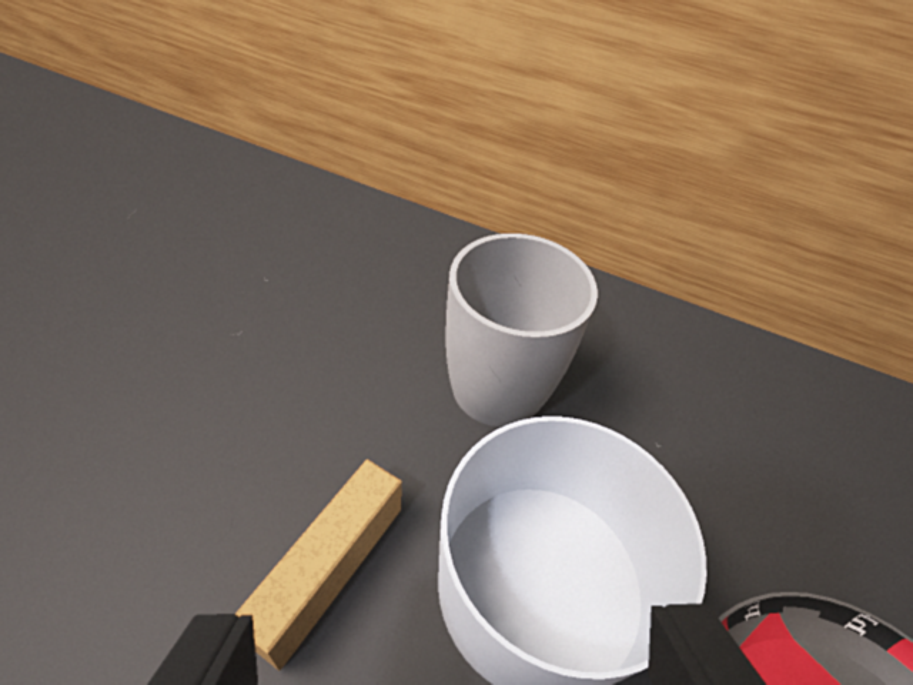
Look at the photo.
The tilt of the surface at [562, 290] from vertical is 1 degree.
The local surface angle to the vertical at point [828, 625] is 46 degrees.
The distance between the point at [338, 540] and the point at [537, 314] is 12.2 centimeters.
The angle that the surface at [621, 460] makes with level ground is 88 degrees.
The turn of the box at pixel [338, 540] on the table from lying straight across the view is 58 degrees.
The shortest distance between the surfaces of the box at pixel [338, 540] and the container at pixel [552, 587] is 1.9 centimeters.
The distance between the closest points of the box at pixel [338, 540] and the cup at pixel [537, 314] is 4.6 centimeters.
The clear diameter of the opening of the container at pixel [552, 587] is 7.2 centimeters.
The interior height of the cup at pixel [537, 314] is 6.0 centimeters.
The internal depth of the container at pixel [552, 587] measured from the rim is 4.5 centimeters.
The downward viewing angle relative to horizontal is 49 degrees.
